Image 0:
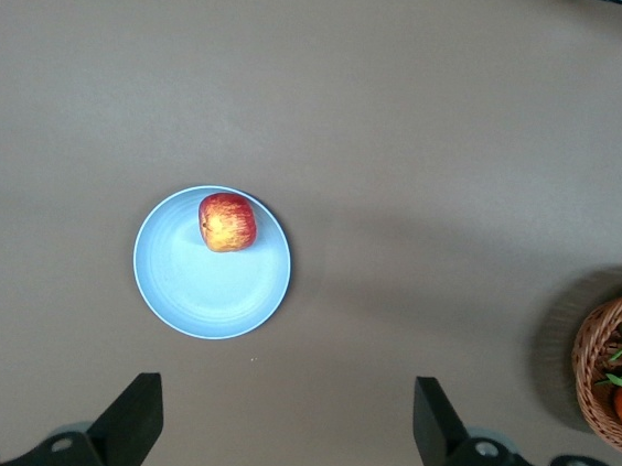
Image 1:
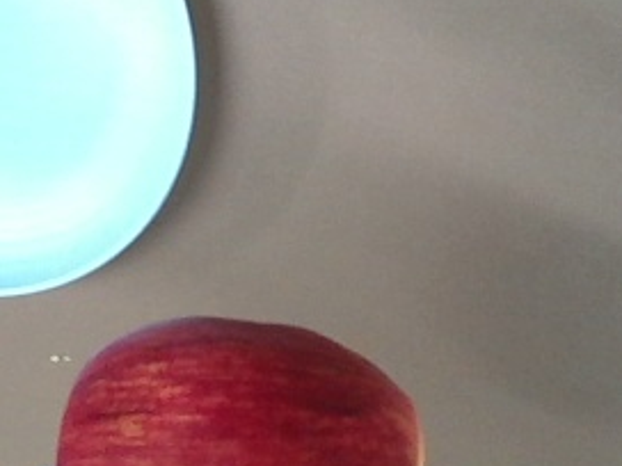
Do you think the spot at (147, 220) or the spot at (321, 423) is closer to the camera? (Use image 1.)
The spot at (321, 423), it seems.
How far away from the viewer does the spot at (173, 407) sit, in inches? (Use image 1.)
Depth: 5.4in.
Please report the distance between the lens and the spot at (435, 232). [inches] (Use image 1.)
Close to 14.1in.
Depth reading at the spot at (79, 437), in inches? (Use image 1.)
That's 5.5in.
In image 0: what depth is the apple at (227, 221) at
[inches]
19.3in or so.
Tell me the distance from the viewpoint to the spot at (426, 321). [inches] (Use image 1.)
Somewhere near 14.7in.
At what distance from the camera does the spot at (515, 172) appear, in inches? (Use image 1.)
13.5in from the camera.
